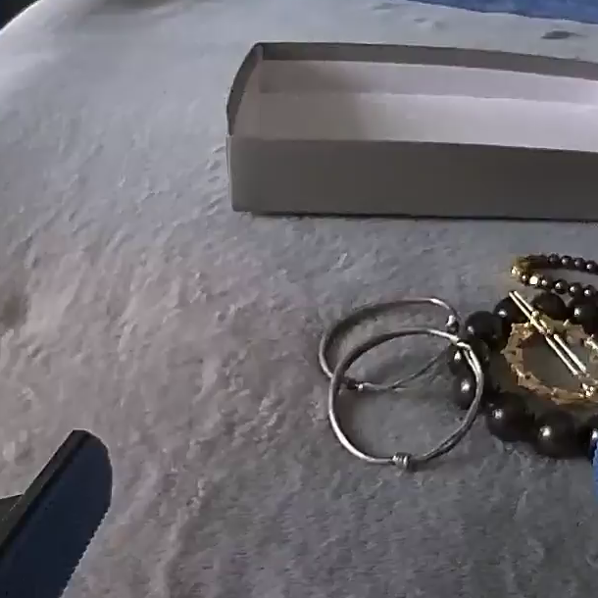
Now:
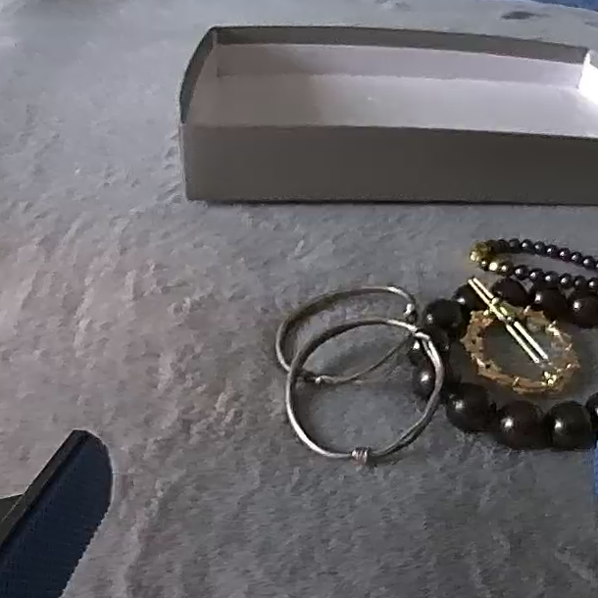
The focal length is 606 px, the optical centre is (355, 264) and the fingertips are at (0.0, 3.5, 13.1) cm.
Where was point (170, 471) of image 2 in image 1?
[212, 471]
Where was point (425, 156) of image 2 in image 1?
[466, 171]
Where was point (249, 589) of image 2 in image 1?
[286, 588]
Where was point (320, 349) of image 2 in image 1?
[362, 357]
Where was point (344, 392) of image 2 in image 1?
[385, 400]
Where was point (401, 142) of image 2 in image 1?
[441, 158]
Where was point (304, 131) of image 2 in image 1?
[347, 146]
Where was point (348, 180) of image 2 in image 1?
[390, 195]
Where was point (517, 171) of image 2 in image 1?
[556, 187]
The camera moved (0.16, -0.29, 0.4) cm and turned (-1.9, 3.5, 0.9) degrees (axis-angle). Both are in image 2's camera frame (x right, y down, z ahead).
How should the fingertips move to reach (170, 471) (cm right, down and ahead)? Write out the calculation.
In image 1: (212, 471)
Lens distortion: too large to triangulate
Depth by eye ≈ 14.6 cm
Right of the camera ≈ -4.8 cm
Down from the camera ≈ 5.4 cm
From the fingertips = (right, down, depth) - fingertips = (-4.8, 5.4, 14.6) - (0.0, 3.5, 13.1) = (-4.8, 1.9, 1.5) cm
Would the fingertips close on that exact spot? no
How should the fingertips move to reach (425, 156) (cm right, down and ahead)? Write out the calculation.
In image 1: (466, 171)
Lens distortion: small
Corrected for the turn = (466, 171) rotated by (1.9, -3.5, -0.9) degrees = (427, 150)
Disparity in y = 150 - 156 = -6 px, too small to triangulate
Depth by eye ≈ 25.5 cm
Right of the camera = (x - centre x) · depth / focal length = (425 - 355) · 25.5 / 606 = 2.9 cm
Down from the camera = (y - centre y) · depth / focal length = (156 - 264) · 25.5 / 606 = -4.5 cm
From the fingertips = (right, down, depth) - fingertips = (2.9, -4.5, 25.5) - (0.0, 3.5, 13.1) = (2.9, -8.0, 12.4) cm
Would the fingertips close on that exact spot? no
